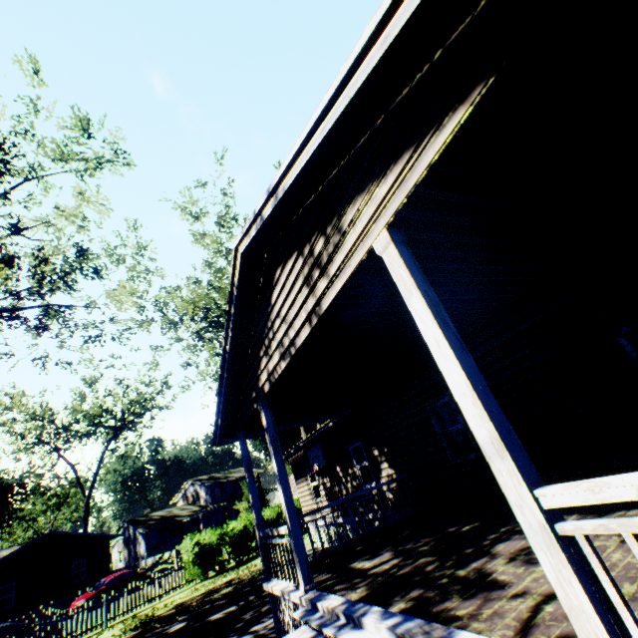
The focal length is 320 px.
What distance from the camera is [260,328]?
21.9ft

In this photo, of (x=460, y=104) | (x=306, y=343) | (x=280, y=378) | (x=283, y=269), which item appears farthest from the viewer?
(x=280, y=378)

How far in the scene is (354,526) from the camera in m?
8.72

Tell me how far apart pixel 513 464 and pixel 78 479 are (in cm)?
6009

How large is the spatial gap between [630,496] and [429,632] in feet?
7.99

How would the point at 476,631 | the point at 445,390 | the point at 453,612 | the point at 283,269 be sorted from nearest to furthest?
the point at 476,631 < the point at 453,612 < the point at 283,269 < the point at 445,390

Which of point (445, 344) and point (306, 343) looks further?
point (306, 343)

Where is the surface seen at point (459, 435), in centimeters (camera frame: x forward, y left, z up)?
(1174, -516, -427)

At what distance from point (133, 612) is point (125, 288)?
17.7 m

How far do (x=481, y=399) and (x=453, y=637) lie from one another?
219 centimetres

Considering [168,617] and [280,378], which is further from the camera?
[168,617]

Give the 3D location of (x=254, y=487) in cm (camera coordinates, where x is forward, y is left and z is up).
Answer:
(823, 166, -436)

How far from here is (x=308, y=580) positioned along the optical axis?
18.2ft

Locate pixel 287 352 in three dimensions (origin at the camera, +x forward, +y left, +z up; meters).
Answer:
(5.49, 0.54, -0.57)

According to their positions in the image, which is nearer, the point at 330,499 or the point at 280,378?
the point at 280,378

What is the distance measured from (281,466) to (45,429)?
55057 mm

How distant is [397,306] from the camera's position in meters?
4.86

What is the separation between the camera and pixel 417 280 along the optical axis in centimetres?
292

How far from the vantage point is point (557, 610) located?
278 centimetres

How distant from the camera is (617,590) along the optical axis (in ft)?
5.92

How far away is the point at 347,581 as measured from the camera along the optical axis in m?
5.55

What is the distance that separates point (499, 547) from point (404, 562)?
167 centimetres

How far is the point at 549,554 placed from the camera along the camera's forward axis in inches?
79.4
